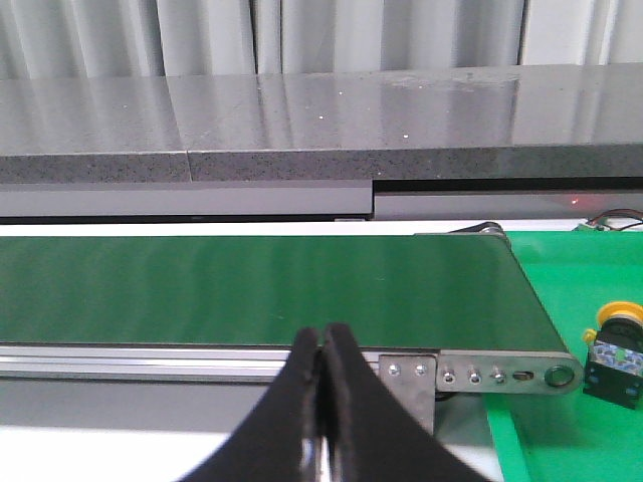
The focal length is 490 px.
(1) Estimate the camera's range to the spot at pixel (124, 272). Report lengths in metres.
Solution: Depth: 0.39 metres.
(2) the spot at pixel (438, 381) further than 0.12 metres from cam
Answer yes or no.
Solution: Yes.
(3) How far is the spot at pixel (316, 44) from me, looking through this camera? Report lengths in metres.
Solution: Looks like 1.13 metres.
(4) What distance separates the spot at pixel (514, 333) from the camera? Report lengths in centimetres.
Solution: About 30 centimetres from the camera.
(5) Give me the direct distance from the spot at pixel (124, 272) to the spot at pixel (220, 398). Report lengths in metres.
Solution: I get 0.13 metres.
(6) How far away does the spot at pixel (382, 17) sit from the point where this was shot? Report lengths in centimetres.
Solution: Its depth is about 107 centimetres.
